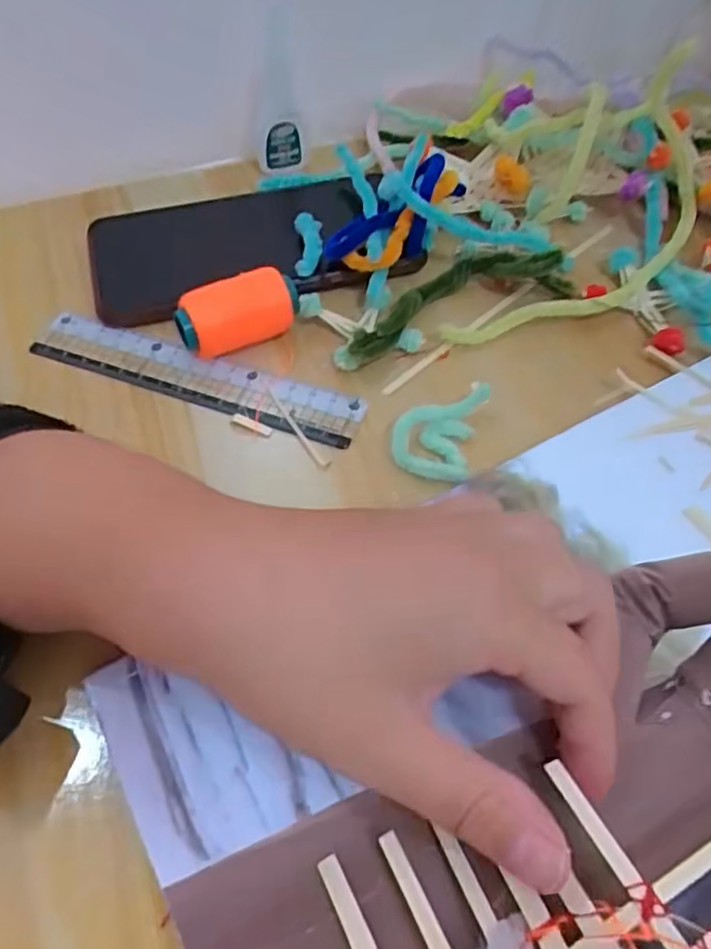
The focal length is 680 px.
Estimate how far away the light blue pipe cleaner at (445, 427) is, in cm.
28.8
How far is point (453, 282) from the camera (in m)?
0.312
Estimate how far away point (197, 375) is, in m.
0.307
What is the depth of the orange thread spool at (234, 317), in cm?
31.1
